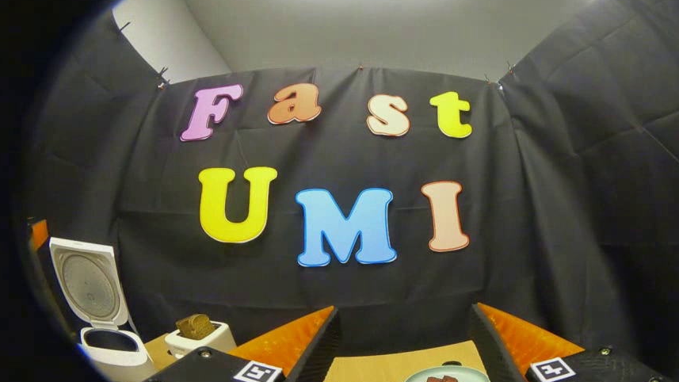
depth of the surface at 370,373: 54.4 cm
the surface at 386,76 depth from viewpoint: 118.2 cm
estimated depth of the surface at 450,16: 150.9 cm
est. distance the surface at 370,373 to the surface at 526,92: 147.5 cm
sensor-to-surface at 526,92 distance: 90.9 cm
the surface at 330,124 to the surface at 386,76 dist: 45.1 cm
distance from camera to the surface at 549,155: 76.0 cm
